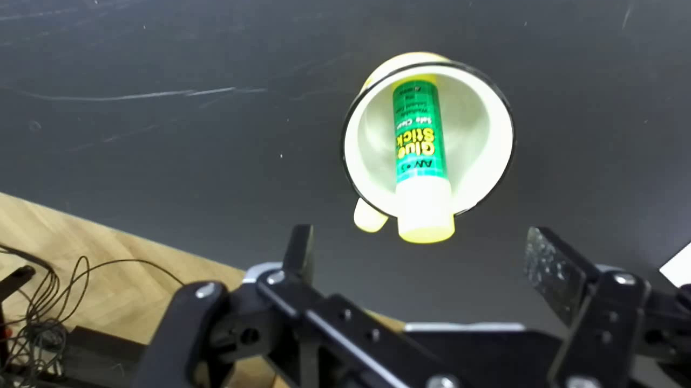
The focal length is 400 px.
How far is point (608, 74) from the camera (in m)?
0.276
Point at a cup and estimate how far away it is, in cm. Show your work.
Location: (433, 66)
Edge pixels: (405, 238), (446, 58)
Size in the image = sqrt((446 - 405)^2 + (238 - 58)^2) = 185 px
True size ≈ 9.7 cm
Distance = focal length * true size / size in the image = 400 * 9.7 / 185 = 21.0 cm
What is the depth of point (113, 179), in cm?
34.4
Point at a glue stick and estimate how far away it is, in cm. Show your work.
Location: (423, 186)
Edge pixels: (396, 161), (444, 157)
Size in the image = sqrt((444 - 396)^2 + (161 - 157)^2) = 48 px
True size ≈ 2.7 cm
Distance = focal length * true size / size in the image = 400 * 2.7 / 48 = 22.5 cm
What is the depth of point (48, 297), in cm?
143.5
